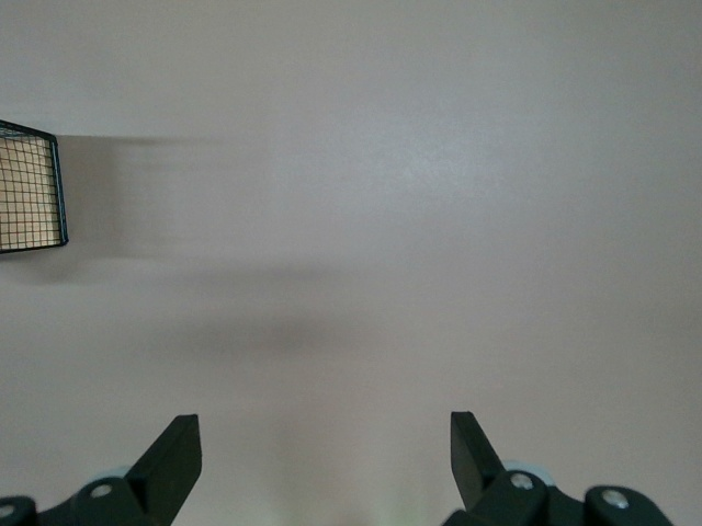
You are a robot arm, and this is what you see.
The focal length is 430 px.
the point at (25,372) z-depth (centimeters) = 64.6
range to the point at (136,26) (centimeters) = 57.6
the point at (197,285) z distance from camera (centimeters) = 62.7
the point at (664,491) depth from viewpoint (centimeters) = 67.3
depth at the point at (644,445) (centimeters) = 66.2
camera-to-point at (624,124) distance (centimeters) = 59.3
